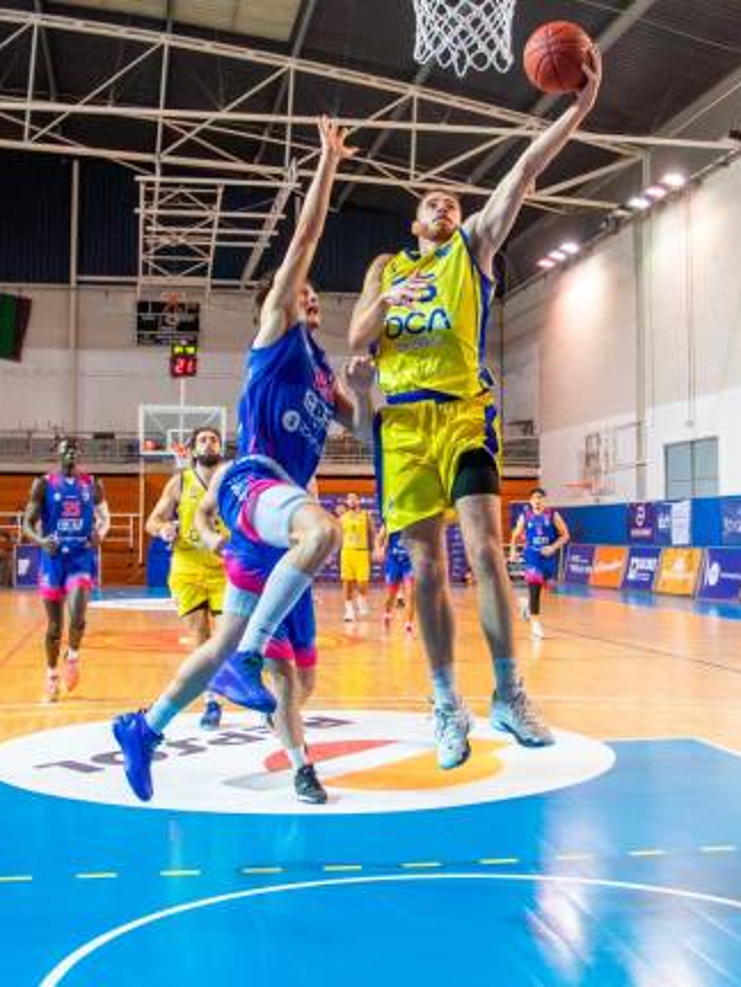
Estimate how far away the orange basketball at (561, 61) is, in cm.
430.9
